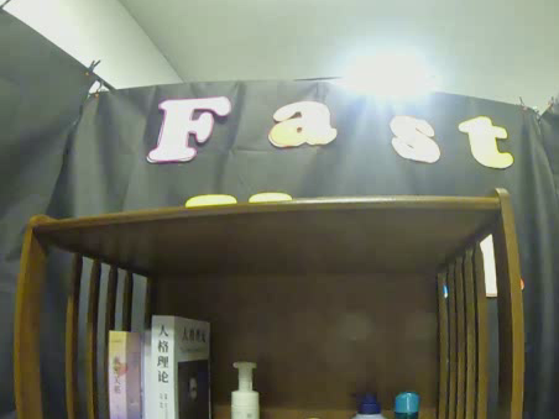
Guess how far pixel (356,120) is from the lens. 57.2 in
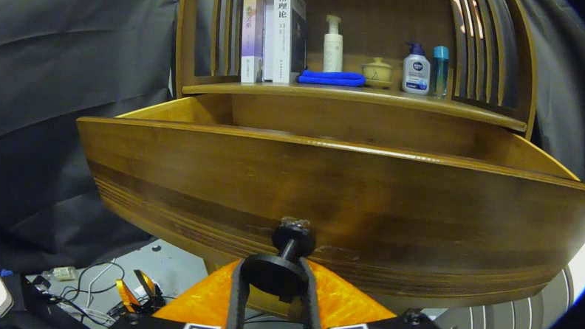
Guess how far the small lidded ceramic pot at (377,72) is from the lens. 18.7 in
